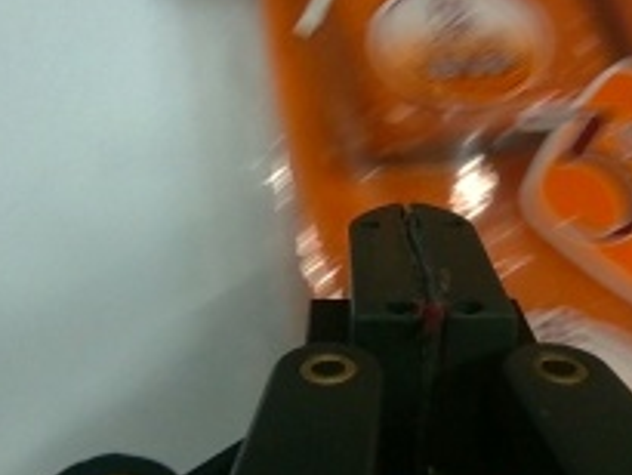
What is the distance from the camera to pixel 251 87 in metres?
0.15

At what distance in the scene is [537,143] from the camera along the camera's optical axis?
0.14 meters

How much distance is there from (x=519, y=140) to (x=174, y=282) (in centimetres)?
7.7

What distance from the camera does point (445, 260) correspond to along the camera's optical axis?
8.8 centimetres

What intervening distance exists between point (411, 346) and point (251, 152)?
0.259 ft

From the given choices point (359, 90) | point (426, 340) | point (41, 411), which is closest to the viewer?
point (426, 340)

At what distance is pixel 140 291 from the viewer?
13.2 cm

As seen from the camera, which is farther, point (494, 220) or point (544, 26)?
point (544, 26)

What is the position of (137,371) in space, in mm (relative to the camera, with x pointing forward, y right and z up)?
(126, -33, -25)

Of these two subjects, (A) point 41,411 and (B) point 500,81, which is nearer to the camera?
(A) point 41,411

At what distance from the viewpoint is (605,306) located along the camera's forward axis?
117 mm

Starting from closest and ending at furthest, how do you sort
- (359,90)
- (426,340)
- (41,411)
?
(426,340) < (41,411) < (359,90)

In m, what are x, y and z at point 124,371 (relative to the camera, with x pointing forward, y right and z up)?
(0.125, -0.035, -0.025)

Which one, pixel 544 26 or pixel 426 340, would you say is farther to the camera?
pixel 544 26

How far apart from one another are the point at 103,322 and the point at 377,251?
64 mm

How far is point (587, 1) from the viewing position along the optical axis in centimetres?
15.7

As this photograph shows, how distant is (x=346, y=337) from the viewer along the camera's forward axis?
84 mm

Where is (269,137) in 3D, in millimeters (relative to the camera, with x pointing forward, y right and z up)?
(148, -10, 22)

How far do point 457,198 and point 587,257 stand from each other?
0.085 feet

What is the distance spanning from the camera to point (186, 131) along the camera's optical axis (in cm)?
14.8

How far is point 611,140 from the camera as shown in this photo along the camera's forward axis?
14.2 centimetres

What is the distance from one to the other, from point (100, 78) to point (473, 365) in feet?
0.37
